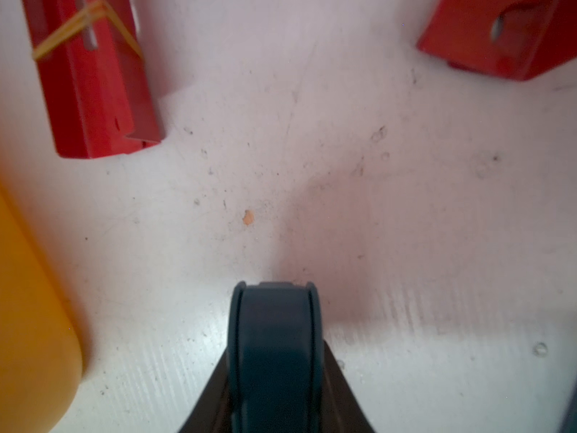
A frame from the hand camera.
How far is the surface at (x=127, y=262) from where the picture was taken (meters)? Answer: 0.123 meters or so.
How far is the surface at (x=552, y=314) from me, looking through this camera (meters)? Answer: It's 0.093 meters away.
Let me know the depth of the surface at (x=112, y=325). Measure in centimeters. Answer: It's roughly 13.2 centimeters from the lens.
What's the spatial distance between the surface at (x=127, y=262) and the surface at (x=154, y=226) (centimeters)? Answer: Approximately 2.6 centimeters.
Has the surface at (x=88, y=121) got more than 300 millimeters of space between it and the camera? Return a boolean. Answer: false
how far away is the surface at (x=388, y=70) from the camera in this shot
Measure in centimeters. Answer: 9.0 centimeters, roughly.
